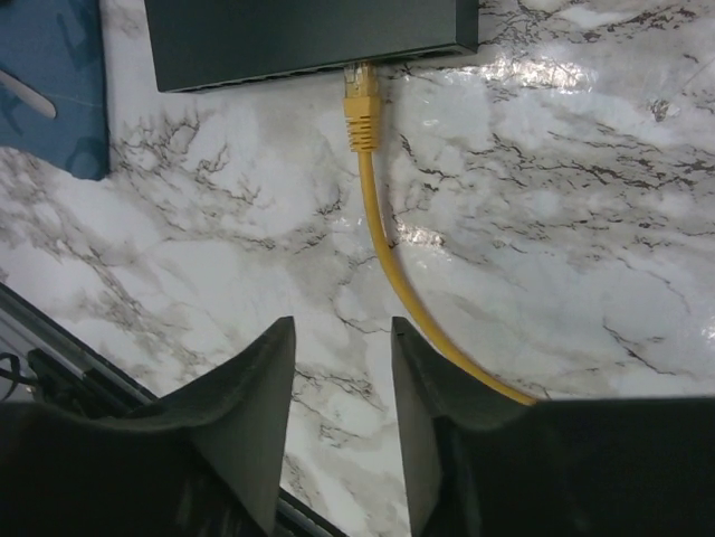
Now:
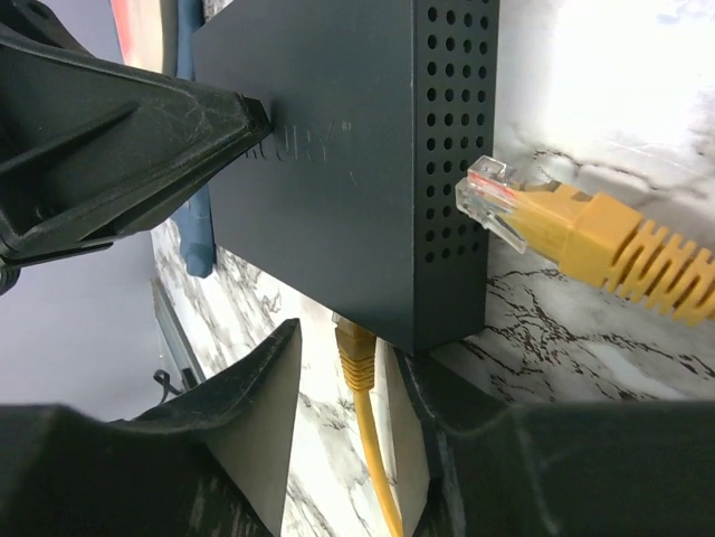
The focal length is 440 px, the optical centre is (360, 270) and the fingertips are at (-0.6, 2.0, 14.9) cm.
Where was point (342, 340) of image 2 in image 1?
[352, 103]
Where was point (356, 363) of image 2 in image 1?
[371, 118]
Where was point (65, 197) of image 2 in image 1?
out of view
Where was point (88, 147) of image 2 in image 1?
out of view
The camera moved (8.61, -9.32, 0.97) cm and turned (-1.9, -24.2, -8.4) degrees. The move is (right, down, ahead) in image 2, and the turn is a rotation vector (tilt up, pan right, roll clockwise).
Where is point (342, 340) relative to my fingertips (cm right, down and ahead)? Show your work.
In image 1: (352, 103)
Lens distortion: small
With the camera's turn undone = (352, 103) rotated by (1.9, 24.2, 8.4) degrees = (579, 83)
Disparity in y = 83 - 340 = -257 px
Pixels from centre = 83 - 270 = -187 px
Depth = (focal length · move down - pixels from centre · move ahead) / disparity = (440 · (-9.32) - (-187) · 0.97) / (-257) = (-4100.8 - (-181.39)) / (-257) = -3919.41 / (-257) = 15.3 cm
Right of the camera = (x - centre x) · depth / focal length = (342 - 360) · 15.3 / 440 = -0.6 cm
Down from the camera = (y - centre y) · depth / focal length = (340 - 270) · 15.3 / 440 = 2.4 cm
Offset = (right, down, depth) - fingertips = (-0.6, 2.4, 15.3) - (-0.6, 2.0, 14.9) = (0.0, 0.4, 0.4) cm
Would the fingertips close on that exact spot? yes
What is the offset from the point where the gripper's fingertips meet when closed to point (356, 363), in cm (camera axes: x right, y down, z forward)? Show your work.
In image 1: (371, 118)
Lens distortion: small
With the camera's turn undone = (371, 118) rotated by (1.9, 24.2, 8.4) degrees = (600, 100)
Disparity in y = 100 - 363 = -263 px
Pixels from centre = 100 - 270 = -170 px
Depth = (focal length · move down - pixels from centre · move ahead) / disparity = (440 · (-9.32) - (-170) · 0.97) / (-263) = (-4100.8 - (-164.9)) / (-263) = -3935.9 / (-263) = 15.0 cm
Right of the camera = (x - centre x) · depth / focal length = (356 - 360) · 15.0 / 440 = -0.1 cm
Down from the camera = (y - centre y) · depth / focal length = (363 - 270) · 15.0 / 440 = 3.2 cm
Offset = (right, down, depth) - fingertips = (-0.1, 3.2, 15.0) - (-0.6, 2.0, 14.9) = (0.5, 1.2, 0.1) cm
Would the fingertips close on that exact spot? yes
